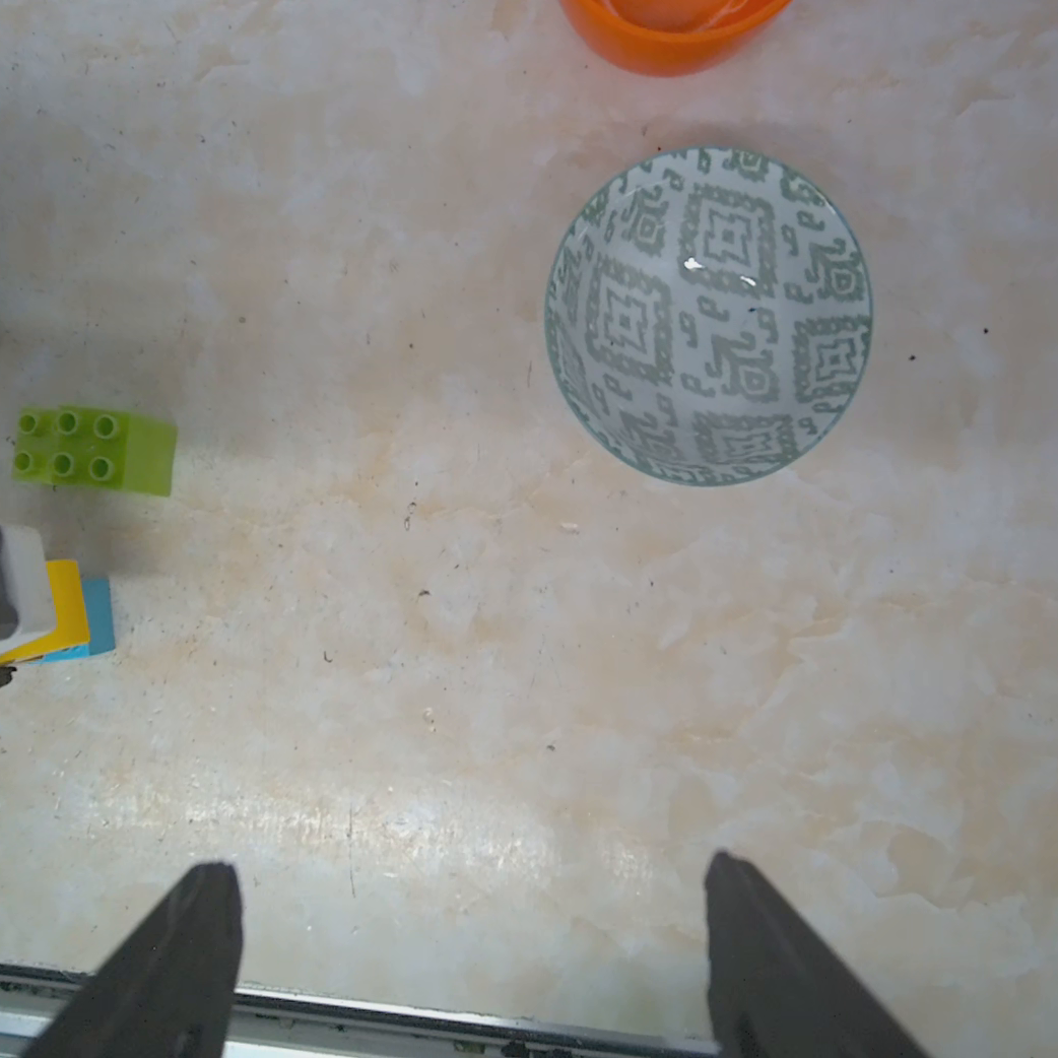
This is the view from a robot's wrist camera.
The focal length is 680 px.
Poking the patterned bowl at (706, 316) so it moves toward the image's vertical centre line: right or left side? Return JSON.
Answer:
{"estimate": "right"}
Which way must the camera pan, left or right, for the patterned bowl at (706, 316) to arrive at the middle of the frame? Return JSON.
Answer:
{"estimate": "right"}
